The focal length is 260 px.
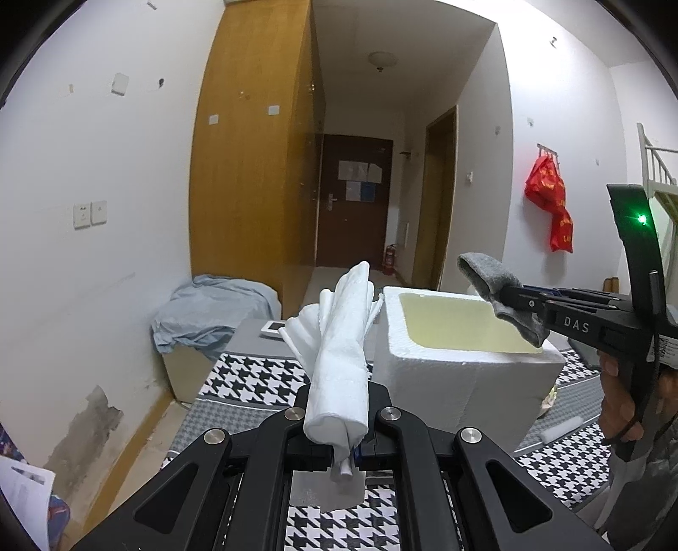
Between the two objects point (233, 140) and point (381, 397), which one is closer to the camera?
point (381, 397)

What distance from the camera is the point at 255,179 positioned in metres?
1.250

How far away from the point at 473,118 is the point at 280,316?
1.984 metres

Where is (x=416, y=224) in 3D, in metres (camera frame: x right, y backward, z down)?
(0.892, -2.922, -0.842)

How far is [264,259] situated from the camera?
1408 mm

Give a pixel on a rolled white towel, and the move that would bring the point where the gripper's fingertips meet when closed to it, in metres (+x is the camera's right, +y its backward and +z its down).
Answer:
(339, 360), offset (0.000, 0.052, -0.015)

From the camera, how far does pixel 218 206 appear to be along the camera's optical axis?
4.241 feet

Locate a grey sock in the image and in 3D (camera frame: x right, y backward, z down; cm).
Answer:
(492, 283), at (13.1, -19.9, -1.0)

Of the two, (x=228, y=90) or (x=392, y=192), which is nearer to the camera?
(x=228, y=90)

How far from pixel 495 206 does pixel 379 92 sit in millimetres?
2471

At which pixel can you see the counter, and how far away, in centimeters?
(254, 373), 39.7 centimeters

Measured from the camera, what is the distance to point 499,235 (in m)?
1.337

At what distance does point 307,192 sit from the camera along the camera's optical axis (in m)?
2.404

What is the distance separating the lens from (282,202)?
1305 mm

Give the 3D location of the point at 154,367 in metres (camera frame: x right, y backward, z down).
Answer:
(-0.930, -1.024, 0.359)

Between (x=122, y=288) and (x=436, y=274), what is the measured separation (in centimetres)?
252.3

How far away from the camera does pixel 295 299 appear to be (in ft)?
6.686

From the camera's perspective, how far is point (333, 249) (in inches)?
155.16

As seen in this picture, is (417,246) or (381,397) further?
(417,246)

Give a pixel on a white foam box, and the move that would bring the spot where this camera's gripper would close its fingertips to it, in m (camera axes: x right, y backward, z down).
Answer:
[458,382], offset (0.093, -0.052, 0.034)

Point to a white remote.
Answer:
[271, 328]

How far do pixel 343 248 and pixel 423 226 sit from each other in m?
1.484
